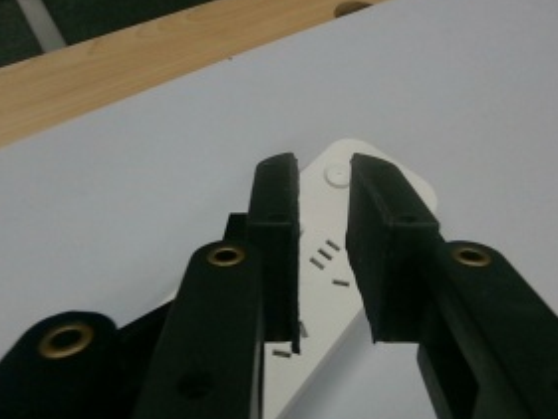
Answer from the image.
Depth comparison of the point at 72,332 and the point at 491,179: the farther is the point at 491,179.
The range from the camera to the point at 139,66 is 34.4 centimetres.
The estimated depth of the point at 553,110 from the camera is 32.3 centimetres.
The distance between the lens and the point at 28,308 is 21.5 centimetres.
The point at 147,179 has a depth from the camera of 26.2 centimetres.
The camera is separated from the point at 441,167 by 28.3 centimetres.
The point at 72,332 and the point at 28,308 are 18.0 centimetres apart.
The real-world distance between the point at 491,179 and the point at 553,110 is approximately 10.0 centimetres.
